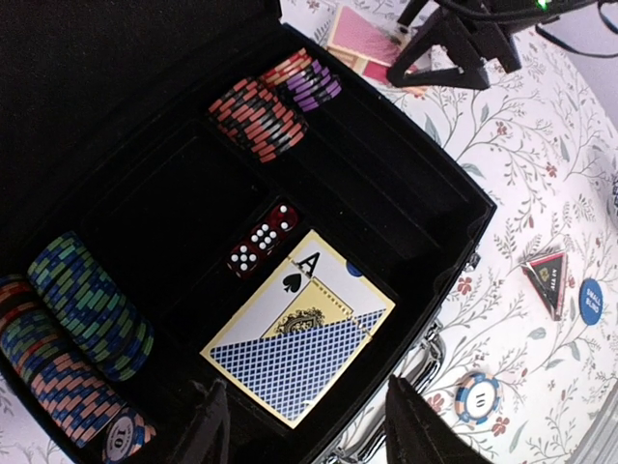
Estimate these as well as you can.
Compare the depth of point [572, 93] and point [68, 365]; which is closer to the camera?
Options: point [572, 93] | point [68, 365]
point [68, 365]
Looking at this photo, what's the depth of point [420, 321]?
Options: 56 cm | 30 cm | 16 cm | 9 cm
16 cm
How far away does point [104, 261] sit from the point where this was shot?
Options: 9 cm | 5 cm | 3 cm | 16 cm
16 cm
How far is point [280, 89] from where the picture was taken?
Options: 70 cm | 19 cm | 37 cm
19 cm
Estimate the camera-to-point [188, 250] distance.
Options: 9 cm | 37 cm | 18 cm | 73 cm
18 cm
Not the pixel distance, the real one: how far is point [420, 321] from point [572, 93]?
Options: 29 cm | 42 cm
42 cm
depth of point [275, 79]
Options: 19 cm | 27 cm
19 cm
